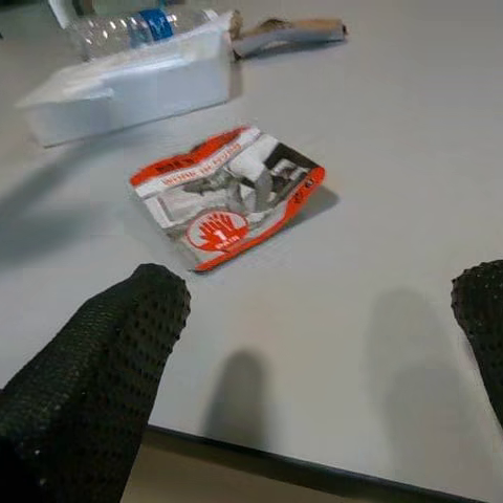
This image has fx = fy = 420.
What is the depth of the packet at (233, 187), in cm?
19.5
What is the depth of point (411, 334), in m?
0.131
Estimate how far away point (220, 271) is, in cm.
17.2
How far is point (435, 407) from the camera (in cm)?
11.2
